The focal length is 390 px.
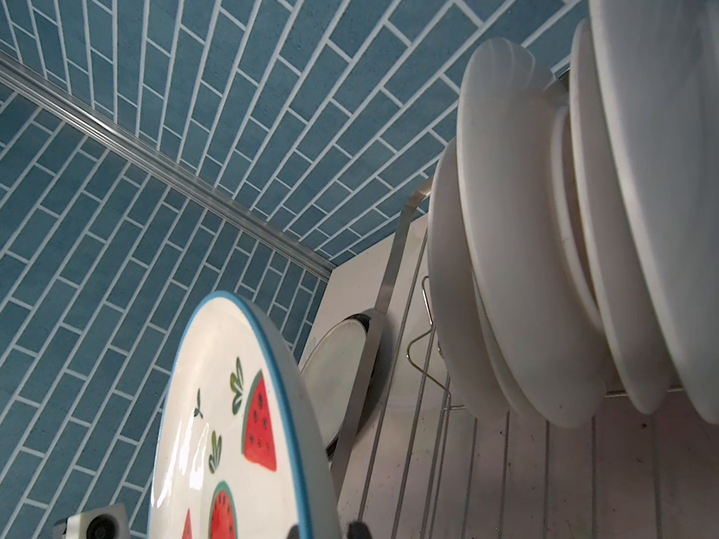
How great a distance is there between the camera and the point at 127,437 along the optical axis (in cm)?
63.8

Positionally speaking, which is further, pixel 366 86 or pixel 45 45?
pixel 45 45

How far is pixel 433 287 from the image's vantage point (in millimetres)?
213

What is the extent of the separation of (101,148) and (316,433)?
0.867 m

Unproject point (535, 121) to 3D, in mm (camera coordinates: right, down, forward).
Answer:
(81, -63, 202)

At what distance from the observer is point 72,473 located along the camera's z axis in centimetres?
58.1

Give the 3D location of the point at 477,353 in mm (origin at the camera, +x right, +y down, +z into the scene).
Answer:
(64, 45, 221)

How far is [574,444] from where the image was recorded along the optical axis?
28.1 centimetres

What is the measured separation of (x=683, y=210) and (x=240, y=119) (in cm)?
62.7

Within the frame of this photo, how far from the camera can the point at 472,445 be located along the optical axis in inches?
13.68

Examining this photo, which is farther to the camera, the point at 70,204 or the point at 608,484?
the point at 70,204

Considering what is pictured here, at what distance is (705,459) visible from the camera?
8.75 inches

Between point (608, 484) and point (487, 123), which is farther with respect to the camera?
point (608, 484)

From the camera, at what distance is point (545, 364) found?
0.595 ft

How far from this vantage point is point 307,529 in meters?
0.075

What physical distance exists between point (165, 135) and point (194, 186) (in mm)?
109

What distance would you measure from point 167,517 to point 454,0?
1.599 feet
